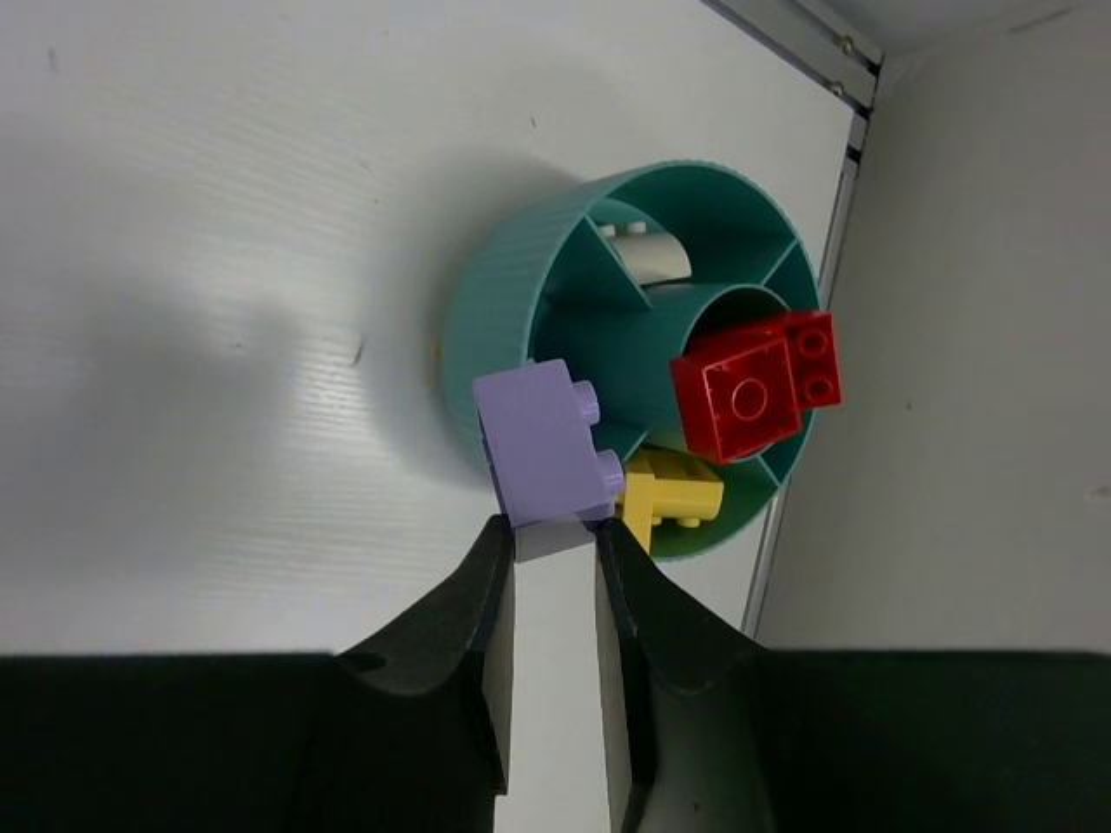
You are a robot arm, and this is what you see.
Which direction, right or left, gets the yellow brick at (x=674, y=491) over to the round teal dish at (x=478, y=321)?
left
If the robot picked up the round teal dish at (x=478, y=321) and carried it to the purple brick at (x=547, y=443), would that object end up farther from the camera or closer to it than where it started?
closer
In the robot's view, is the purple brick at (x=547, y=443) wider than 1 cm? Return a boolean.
true
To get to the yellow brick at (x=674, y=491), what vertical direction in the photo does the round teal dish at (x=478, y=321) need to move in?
down
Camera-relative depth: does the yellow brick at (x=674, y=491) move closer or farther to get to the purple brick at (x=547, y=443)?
closer
